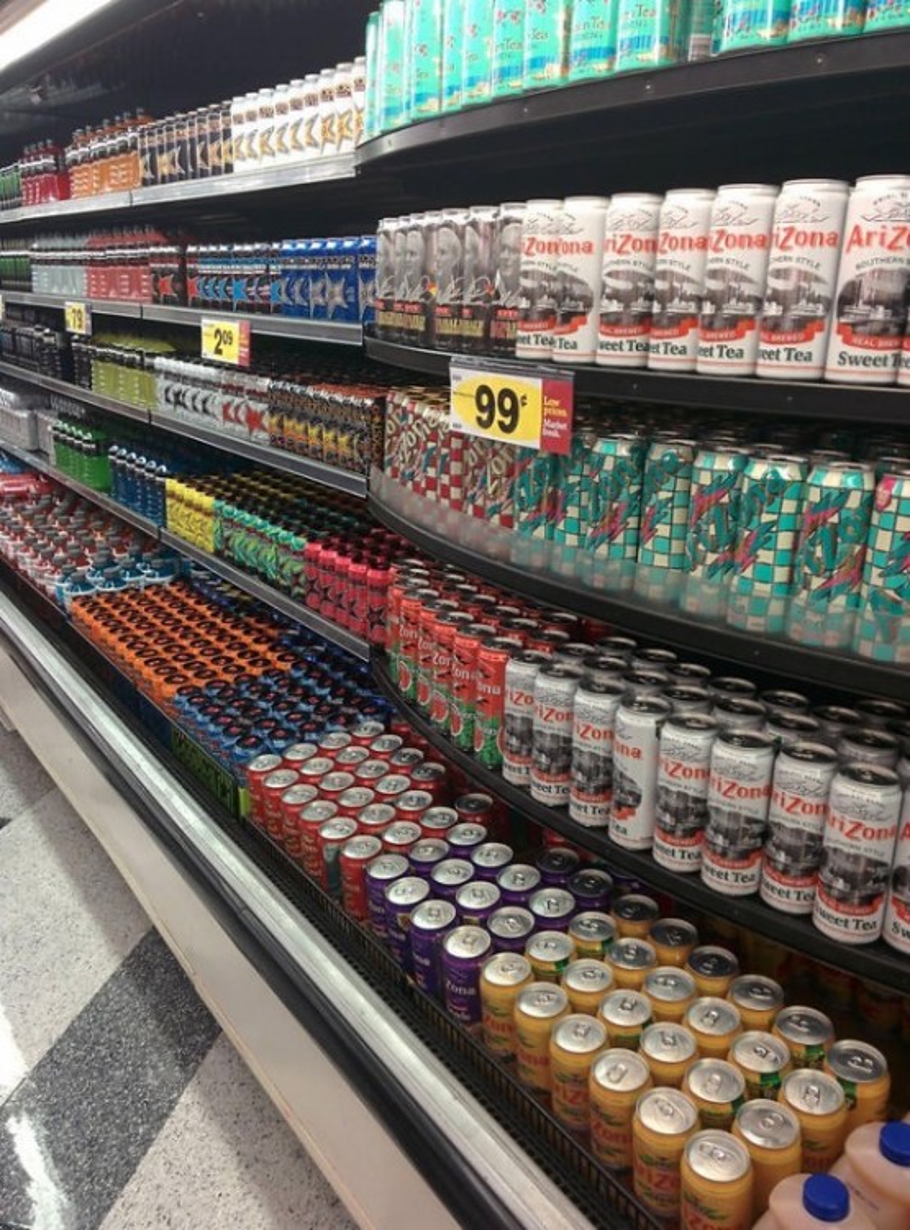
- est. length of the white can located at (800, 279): 0.21 m
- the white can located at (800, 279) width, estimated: 0.07 m
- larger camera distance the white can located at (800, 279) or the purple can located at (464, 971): The purple can
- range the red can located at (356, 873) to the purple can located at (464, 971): 0.32 m
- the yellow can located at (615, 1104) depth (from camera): 1.57 m
